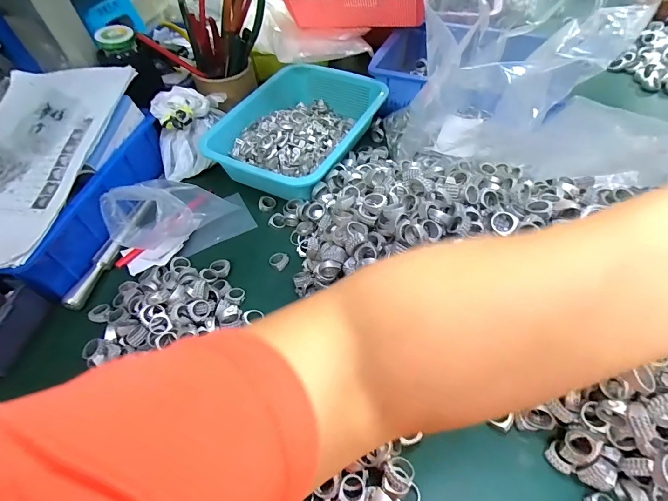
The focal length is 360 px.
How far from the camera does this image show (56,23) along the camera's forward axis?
1.448 ft

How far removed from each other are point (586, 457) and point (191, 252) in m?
0.465

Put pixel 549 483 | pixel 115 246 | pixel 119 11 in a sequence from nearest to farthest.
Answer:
pixel 549 483 → pixel 115 246 → pixel 119 11

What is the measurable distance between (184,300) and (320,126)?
0.300 meters

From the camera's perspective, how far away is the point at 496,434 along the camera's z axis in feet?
1.063

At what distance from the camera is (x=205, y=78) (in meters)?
0.547

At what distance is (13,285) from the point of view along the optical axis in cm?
40.7

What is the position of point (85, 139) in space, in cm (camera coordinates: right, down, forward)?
(-30.5, -13.7, 44.1)

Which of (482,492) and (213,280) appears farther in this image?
(213,280)

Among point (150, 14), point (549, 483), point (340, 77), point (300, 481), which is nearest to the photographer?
point (300, 481)

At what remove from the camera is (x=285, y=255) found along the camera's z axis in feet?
1.491

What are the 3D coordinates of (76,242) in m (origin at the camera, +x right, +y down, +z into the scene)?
(-0.329, -0.010, 0.457)

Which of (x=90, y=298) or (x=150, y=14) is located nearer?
(x=90, y=298)

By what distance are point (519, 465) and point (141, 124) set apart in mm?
604

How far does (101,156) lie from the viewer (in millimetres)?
465

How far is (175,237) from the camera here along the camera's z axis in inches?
18.05

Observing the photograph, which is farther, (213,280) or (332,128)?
(332,128)

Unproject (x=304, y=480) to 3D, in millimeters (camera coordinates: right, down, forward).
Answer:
(-11, 86, 135)

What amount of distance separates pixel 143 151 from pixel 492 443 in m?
0.556

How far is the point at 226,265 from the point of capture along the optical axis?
1.469 feet

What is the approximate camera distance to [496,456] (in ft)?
1.041

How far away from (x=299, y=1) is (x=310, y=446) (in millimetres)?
698

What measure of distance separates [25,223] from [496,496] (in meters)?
0.736
